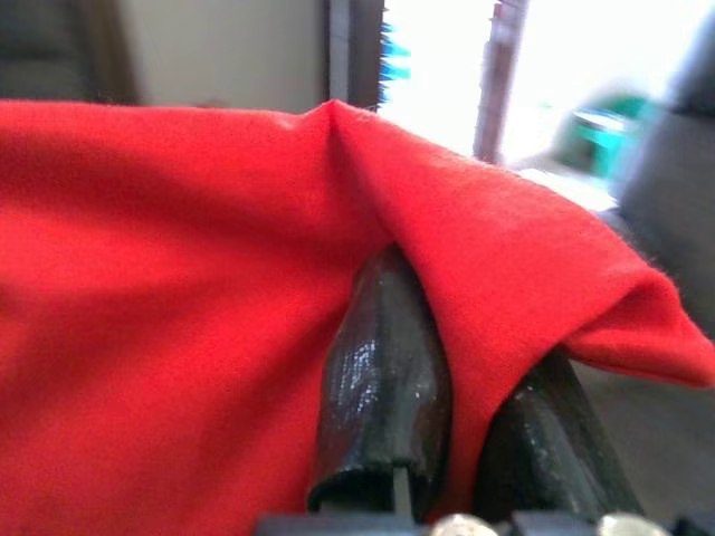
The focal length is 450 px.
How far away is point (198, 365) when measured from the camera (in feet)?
0.27

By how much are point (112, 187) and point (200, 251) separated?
2.0cm

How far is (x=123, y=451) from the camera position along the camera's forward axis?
7.9cm

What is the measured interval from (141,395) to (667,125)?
36.89 inches

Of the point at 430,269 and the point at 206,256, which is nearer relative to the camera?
the point at 430,269

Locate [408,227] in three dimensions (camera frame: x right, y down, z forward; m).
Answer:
(0.008, -0.006, 0.072)

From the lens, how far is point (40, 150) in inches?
3.21

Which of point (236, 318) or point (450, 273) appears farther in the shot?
point (236, 318)

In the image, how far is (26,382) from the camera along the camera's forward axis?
0.08m

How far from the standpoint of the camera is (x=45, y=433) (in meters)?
0.08

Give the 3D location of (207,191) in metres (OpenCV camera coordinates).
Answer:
(-0.028, -0.013, 0.085)

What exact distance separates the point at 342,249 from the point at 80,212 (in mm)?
50

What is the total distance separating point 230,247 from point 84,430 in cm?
4.1

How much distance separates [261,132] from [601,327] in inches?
2.65

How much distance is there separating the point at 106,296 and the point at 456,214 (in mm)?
64

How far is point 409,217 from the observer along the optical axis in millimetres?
72

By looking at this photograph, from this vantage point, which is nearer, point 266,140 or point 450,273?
point 450,273

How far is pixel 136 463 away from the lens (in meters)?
0.08

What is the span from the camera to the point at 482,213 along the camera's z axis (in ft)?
0.21

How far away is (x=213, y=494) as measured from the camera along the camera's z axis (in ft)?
0.26

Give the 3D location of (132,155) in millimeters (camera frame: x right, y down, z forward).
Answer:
(-41, -20, 83)
